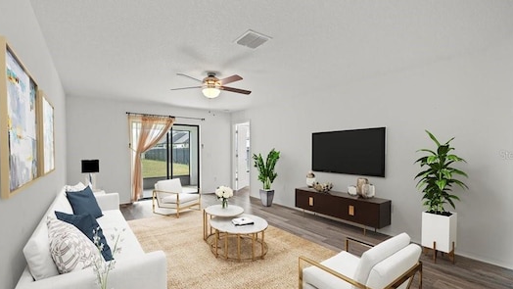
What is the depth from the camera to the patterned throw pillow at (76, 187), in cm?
349.4
